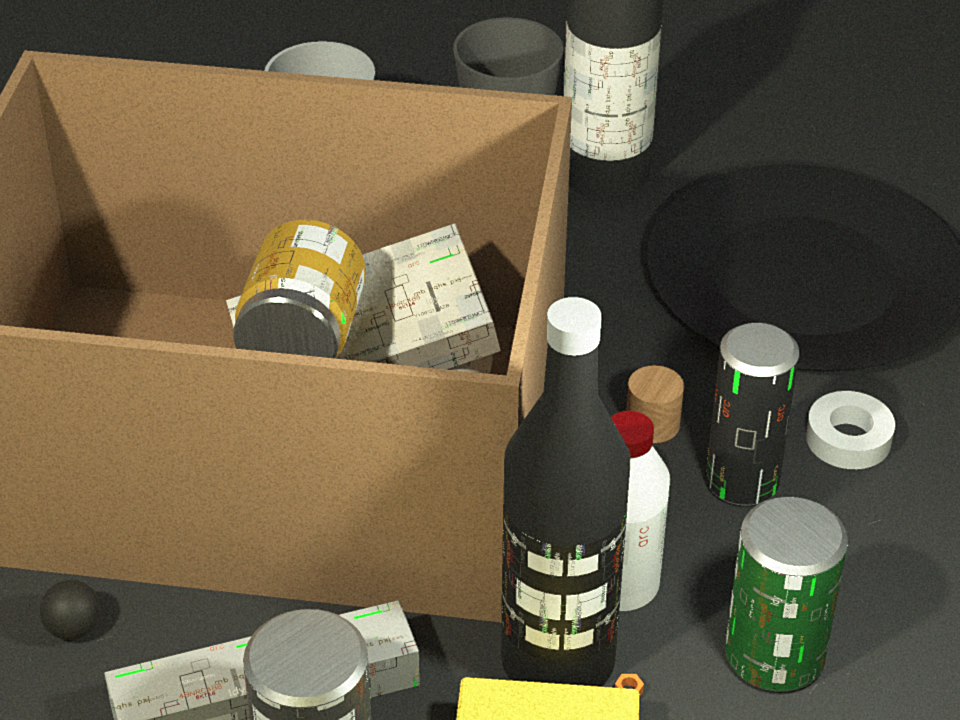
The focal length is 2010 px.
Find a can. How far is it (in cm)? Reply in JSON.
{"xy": [751, 413], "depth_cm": 136.4}
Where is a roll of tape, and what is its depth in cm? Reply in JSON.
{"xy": [848, 445], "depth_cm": 144.9}
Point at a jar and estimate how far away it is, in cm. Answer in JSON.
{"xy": [301, 291], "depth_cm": 132.0}
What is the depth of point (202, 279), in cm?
157.6
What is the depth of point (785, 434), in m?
1.40
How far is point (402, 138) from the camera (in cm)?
145.5
